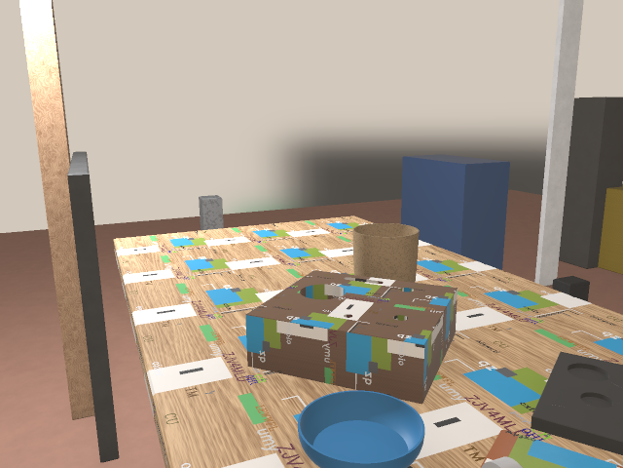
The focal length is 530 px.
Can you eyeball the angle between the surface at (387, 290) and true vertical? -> 90 deg.
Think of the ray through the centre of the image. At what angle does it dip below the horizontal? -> 13 deg.
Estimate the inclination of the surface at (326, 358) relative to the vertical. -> 0 deg.
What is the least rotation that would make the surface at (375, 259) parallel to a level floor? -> 88 deg.
